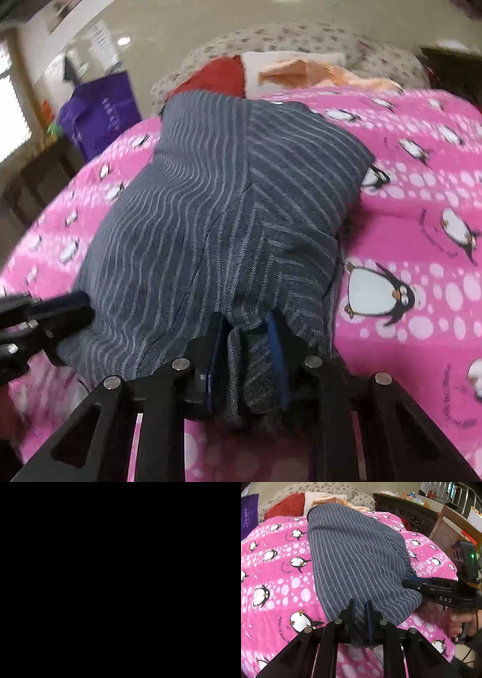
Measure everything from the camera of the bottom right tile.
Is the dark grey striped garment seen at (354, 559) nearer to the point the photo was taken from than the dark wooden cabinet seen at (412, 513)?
Yes
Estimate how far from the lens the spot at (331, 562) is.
14.1cm
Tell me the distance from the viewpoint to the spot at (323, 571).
13.6cm
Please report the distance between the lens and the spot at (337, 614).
11.1cm
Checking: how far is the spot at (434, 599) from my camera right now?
11.5cm
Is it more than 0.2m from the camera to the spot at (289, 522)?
Yes
